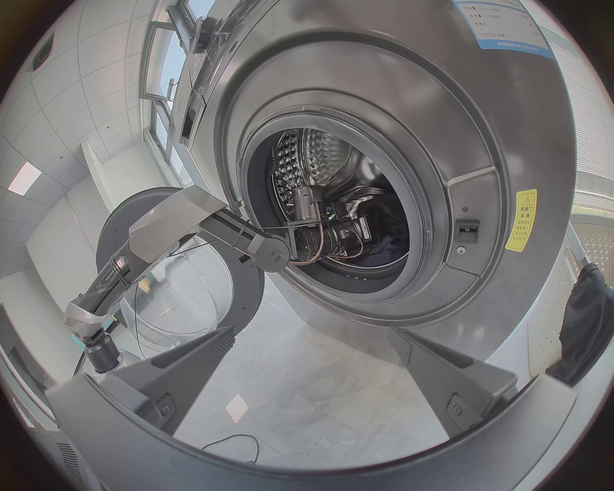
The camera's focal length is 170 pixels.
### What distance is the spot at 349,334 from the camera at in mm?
approximately 426 mm

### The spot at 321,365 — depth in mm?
approximately 482 mm

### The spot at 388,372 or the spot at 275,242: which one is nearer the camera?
the spot at 275,242

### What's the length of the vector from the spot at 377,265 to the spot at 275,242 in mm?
approximately 203 mm

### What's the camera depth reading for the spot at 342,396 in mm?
approximately 372 mm

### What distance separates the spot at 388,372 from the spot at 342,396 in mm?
approximately 151 mm

